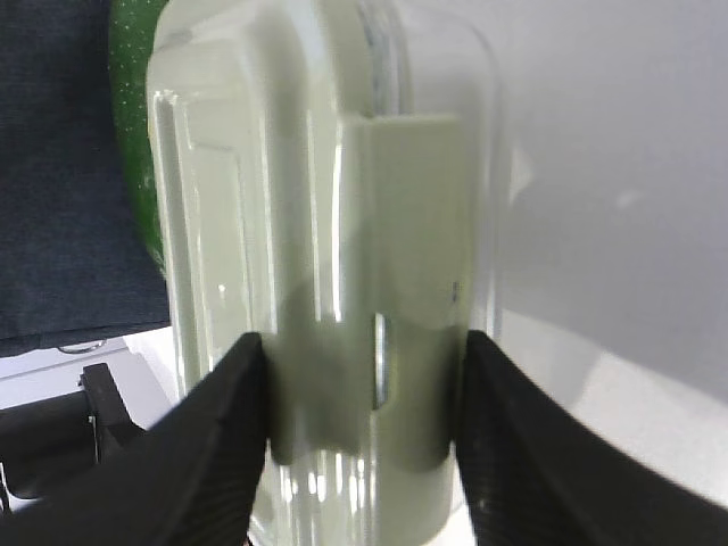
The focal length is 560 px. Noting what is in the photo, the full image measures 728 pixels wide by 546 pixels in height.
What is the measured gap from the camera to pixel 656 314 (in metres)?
0.12

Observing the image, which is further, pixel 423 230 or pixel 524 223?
pixel 524 223

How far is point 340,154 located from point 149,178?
0.740 ft

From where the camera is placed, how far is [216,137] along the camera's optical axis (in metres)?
0.12

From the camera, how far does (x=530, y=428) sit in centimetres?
8.2

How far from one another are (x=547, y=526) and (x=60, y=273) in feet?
1.04

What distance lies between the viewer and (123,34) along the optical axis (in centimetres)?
27.4

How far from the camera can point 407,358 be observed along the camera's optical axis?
0.10 m

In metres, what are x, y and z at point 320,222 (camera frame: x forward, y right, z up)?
(0.097, -0.008, 0.005)

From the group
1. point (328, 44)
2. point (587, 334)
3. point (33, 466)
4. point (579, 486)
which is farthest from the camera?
point (33, 466)

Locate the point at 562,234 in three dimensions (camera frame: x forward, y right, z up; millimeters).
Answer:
(132, 46, 4)

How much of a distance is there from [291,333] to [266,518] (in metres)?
0.06

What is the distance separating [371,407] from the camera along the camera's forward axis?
0.10 meters

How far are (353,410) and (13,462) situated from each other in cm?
59.6

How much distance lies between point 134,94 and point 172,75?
15.6 centimetres

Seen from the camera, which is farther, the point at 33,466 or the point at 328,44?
the point at 33,466

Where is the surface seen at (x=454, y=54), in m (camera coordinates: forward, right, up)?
(0.147, 0.023, 0.052)

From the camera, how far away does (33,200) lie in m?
0.30

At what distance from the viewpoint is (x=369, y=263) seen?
0.09 metres

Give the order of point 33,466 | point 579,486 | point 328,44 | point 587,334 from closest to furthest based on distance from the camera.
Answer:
point 579,486
point 328,44
point 587,334
point 33,466

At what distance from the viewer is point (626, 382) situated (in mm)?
124

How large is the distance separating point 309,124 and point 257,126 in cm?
1.1

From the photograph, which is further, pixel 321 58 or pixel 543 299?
pixel 543 299
